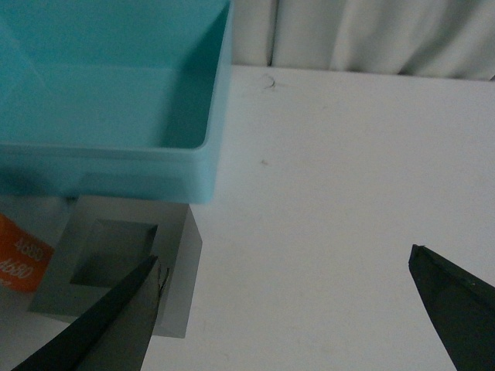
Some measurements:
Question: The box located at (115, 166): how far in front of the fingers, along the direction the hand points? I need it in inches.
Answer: ~6.4 in

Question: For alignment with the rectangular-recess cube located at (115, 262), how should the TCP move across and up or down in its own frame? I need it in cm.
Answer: left: 10.7 cm; down: 9.2 cm

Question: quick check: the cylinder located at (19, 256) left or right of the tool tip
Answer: left

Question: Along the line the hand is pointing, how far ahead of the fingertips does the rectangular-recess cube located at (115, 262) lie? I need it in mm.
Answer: ~95 mm

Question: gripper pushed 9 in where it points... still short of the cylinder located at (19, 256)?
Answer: no

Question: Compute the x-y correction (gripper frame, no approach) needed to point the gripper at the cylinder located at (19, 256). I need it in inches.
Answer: left: 7.6 in; down: 4.0 in

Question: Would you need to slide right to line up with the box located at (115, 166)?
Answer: no

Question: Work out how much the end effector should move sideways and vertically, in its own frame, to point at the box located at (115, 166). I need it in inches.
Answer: left: 4.8 in; down: 1.8 in

